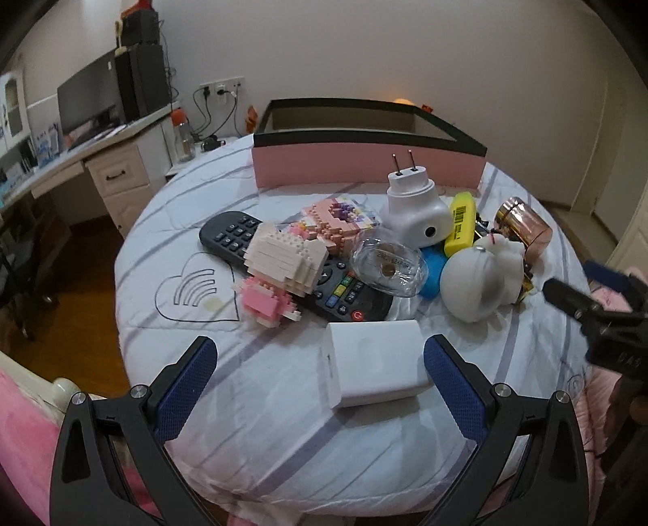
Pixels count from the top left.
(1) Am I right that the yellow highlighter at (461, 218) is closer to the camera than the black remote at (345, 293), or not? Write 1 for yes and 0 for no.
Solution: 0
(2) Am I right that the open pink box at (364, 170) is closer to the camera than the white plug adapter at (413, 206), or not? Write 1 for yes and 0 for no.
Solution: 0
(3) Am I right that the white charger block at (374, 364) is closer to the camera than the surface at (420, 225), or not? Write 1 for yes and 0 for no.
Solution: 1
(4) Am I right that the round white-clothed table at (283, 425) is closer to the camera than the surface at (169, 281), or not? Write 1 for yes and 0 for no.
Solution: 1
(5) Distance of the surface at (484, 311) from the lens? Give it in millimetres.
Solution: approximately 121 millimetres
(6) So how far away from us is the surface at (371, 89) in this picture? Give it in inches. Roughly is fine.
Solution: approximately 43 inches
